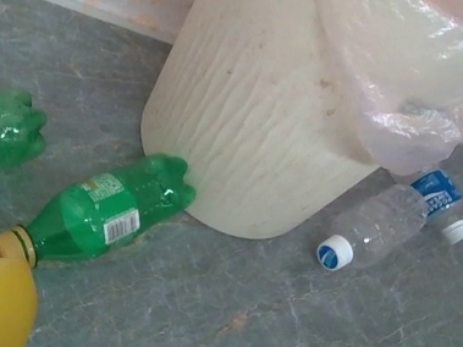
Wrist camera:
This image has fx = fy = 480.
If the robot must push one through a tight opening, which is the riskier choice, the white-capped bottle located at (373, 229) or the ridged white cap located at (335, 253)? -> the white-capped bottle
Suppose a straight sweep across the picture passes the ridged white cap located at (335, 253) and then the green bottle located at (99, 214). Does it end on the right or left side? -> left
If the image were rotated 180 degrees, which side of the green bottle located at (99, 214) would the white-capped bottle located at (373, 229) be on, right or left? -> left
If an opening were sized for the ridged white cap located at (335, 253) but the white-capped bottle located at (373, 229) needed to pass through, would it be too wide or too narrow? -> too narrow
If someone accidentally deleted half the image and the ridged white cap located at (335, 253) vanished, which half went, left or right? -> right
